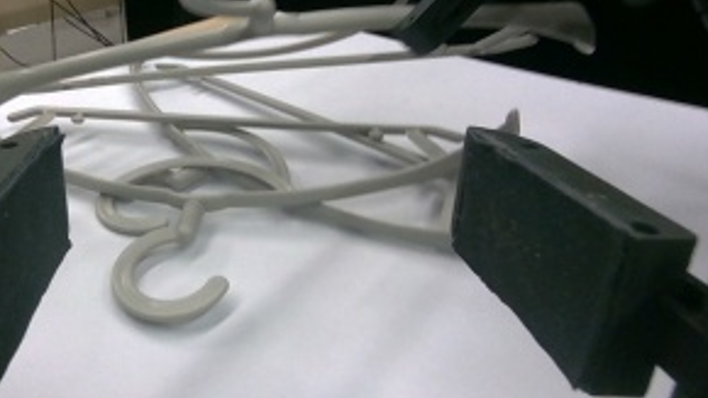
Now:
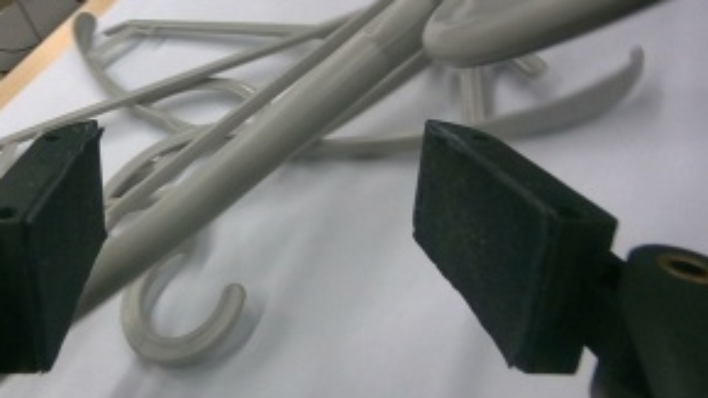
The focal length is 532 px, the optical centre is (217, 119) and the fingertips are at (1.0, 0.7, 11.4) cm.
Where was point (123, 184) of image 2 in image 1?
[141, 176]
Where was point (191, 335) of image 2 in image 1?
[171, 302]
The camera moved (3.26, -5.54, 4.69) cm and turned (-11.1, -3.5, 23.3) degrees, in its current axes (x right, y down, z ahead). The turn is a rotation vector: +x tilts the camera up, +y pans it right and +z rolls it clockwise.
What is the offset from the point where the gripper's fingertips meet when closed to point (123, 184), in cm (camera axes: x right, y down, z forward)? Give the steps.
Match in image 1: (141, 176)
Lens distortion: small
With the camera's turn undone = (141, 176) rotated by (11.1, 3.5, -23.3) degrees = (181, 94)
Shift in y = 94 − 184 = -90 px
Pixels from centre = 94 − 119 = -25 px
Depth = (focal length × move down − pixels from centre × move ahead) / shift = (532 × (-5.54) − (-25) × 4.69) / (-90) = (-2947.28 − (-117.25)) / (-90) = -2830.03 / (-90) = 31.4 cm
Right of the camera = (x − centre x) × depth / focal length = (123 − 217) × 31.4 / 532 = -5.5 cm
Down from the camera = (y − centre y) × depth / focal length = (184 − 119) × 31.4 / 532 = 3.8 cm
Offset = (right, down, depth) − fingertips = (-5.5, 3.8, 31.4) − (1.0, 0.7, 11.4) = (-6.5, 3.1, 20.0) cm
Would closing now pinch that exact spot? no
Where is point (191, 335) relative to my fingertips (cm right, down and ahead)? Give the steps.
Match in image 1: (171, 302)
Lens distortion: small
With the camera's turn undone = (171, 302) rotated by (11.1, 3.5, -23.3) degrees = (257, 192)
Shift in y = 192 − 335 = -143 px
Pixels from centre = 192 − 119 = 73 px
Depth = (focal length × move down − pixels from centre × move ahead) / shift = (532 × (-5.54) − 73 × 4.69) / (-143) = (-2947.28 − 342.37) / (-143) = -3289.65 / (-143) = 23.0 cm
Right of the camera = (x − centre x) × depth / focal length = (191 − 217) × 23.0 / 532 = -1.1 cm
Down from the camera = (y − centre y) × depth / focal length = (335 − 119) × 23.0 / 532 = 9.3 cm
Offset = (right, down, depth) − fingertips = (-1.1, 9.3, 23.0) − (1.0, 0.7, 11.4) = (-2.1, 8.6, 11.6) cm
Would closing now pinch that exact spot? no
